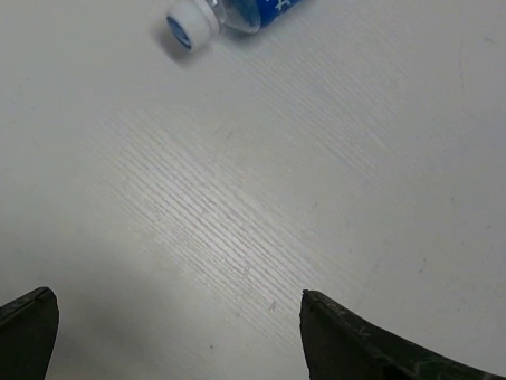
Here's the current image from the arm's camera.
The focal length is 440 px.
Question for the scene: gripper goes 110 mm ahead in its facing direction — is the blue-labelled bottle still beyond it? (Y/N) Y
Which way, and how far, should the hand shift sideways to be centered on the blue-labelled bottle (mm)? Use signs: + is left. -36
